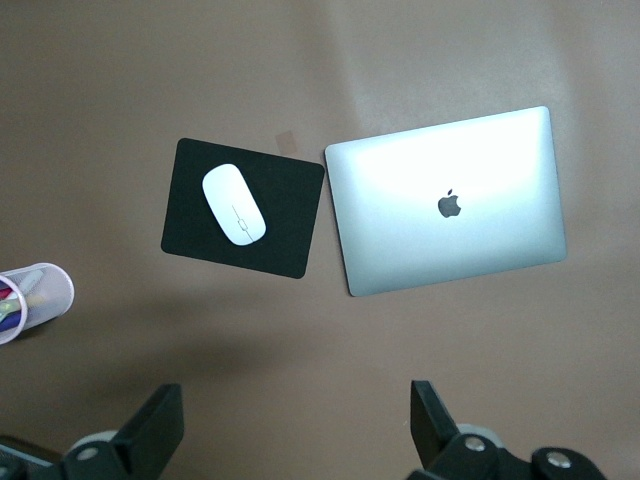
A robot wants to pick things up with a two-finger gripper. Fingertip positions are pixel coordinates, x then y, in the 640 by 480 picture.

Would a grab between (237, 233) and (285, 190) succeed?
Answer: No

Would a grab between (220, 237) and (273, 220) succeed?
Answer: Yes

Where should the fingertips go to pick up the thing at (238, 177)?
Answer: [[211, 216], [260, 192]]

